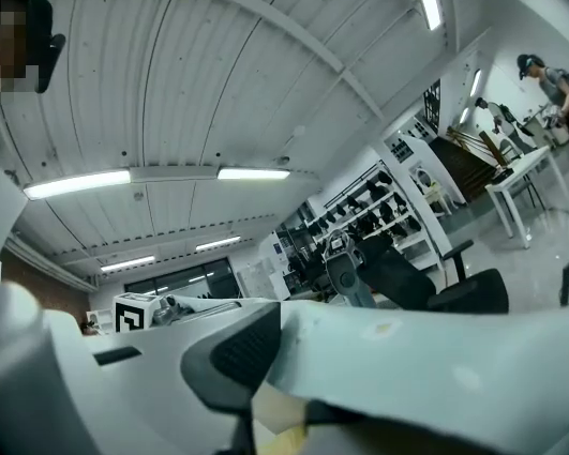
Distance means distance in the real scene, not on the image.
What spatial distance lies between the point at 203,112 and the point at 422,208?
3.488 meters

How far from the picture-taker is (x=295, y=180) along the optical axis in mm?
3376

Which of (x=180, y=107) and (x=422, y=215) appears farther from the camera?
(x=422, y=215)

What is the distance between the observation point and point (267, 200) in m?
4.013

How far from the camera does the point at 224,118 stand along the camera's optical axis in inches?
62.75

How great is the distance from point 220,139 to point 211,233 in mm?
2557

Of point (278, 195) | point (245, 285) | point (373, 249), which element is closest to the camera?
point (373, 249)

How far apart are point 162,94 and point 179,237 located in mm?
2977

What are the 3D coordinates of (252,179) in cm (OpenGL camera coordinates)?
(-60.8, 90.3, -292.4)

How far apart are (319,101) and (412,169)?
21.919 feet

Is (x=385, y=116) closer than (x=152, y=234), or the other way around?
(x=385, y=116)

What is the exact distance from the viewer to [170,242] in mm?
3178

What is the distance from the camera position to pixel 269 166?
9.241ft

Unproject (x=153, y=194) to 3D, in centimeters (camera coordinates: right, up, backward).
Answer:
(-198.2, 48.7, -204.4)

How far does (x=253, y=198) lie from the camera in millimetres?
3631

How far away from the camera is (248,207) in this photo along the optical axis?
387.5 cm

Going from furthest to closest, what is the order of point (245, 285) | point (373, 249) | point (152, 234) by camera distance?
point (245, 285), point (152, 234), point (373, 249)

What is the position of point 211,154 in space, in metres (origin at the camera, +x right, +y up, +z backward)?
(-1.006, 0.992, -1.996)

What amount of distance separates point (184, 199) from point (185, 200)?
0.041 meters

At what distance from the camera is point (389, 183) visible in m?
2.178

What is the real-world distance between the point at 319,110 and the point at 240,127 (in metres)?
1.199

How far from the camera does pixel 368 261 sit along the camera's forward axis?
94.0 cm

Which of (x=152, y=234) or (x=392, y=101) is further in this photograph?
(x=152, y=234)
